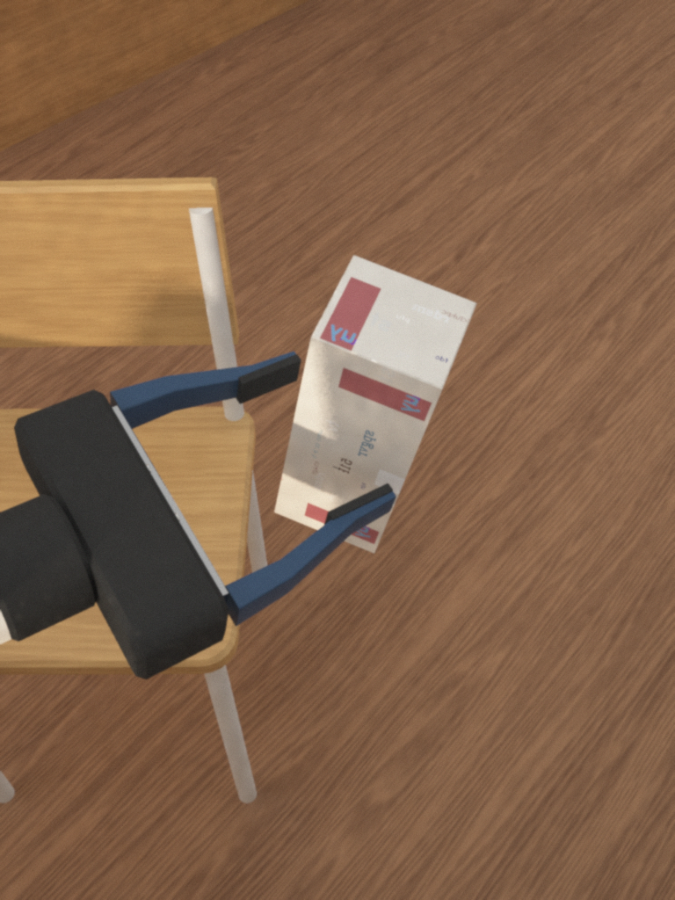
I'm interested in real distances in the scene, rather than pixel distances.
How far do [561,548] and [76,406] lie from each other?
1.402 m

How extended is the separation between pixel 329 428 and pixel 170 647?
0.155 metres

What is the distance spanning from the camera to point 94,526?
51.8 centimetres

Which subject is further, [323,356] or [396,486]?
[396,486]

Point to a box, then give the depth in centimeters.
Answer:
(368, 392), 53.4 centimeters

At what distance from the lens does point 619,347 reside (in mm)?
2154

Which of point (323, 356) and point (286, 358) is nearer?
point (323, 356)

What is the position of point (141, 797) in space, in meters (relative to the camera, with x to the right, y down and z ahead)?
(-0.304, 0.540, 1.554)

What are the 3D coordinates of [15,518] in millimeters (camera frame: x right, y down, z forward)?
(-163, 35, 507)

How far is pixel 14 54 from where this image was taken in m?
2.581

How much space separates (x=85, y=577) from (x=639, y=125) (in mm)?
2558

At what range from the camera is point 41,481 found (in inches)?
21.29

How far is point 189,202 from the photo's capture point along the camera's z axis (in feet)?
3.810

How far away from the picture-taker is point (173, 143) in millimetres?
2704

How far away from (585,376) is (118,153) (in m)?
1.407

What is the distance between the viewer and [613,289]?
7.461ft

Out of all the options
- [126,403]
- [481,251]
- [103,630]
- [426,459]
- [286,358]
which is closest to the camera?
[126,403]

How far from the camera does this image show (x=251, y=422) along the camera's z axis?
4.711 ft
